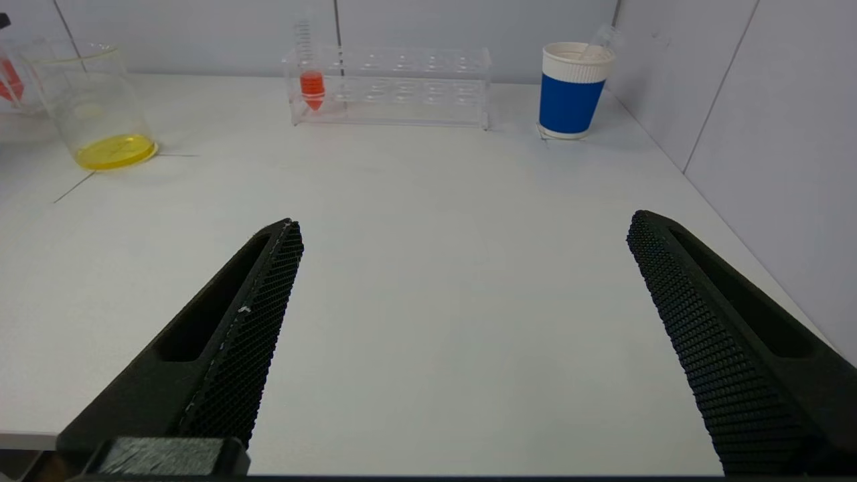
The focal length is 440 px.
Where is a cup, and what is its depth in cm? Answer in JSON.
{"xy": [572, 74], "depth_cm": 45.2}
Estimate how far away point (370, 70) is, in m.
0.668
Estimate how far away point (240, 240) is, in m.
0.348
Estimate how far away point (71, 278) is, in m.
0.309
